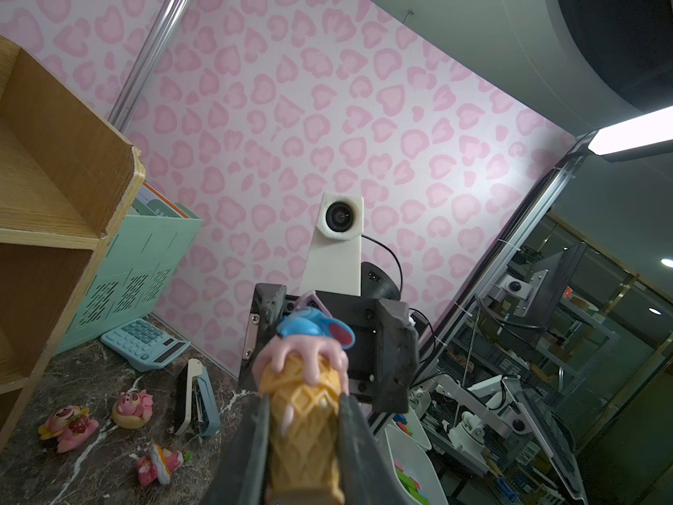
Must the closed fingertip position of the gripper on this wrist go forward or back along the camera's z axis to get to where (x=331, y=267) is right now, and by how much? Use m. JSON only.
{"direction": "forward", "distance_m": 0.130}

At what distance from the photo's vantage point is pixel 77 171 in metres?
0.24

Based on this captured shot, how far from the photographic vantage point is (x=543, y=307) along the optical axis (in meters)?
0.61

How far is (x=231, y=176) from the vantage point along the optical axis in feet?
2.45

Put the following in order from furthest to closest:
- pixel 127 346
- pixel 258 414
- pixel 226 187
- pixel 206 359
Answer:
pixel 226 187, pixel 206 359, pixel 127 346, pixel 258 414

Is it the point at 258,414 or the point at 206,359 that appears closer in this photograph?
the point at 258,414

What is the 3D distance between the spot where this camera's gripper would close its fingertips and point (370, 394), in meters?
0.12

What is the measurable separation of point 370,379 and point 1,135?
428mm

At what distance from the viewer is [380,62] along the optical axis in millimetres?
722

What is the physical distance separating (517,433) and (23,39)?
4.172 ft

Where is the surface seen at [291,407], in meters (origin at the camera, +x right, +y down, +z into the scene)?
(-0.014, 0.044, 0.084)

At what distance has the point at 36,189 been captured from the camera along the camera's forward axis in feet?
0.73

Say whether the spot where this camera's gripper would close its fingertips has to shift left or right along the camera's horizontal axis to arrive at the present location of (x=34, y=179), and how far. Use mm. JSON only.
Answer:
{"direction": "left", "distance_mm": 273}

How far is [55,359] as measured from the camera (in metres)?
0.43

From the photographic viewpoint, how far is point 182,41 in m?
0.69

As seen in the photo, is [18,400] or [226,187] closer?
[18,400]

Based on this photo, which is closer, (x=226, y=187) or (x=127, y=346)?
(x=127, y=346)

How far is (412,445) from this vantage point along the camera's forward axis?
0.86 meters

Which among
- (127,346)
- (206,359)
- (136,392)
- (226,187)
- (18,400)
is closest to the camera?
(18,400)

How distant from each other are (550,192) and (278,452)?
2.676 feet

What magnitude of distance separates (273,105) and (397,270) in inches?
20.58

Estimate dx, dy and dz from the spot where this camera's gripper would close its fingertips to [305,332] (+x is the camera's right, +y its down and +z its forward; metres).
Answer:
(-0.001, -0.021, 0.014)

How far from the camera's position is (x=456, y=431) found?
4.079 feet

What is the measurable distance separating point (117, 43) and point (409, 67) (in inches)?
27.66

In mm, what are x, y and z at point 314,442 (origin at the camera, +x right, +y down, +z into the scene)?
(-7, 49, 78)

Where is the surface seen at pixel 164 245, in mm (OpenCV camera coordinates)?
(-363, -13, 555)

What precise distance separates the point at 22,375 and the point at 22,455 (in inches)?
7.30
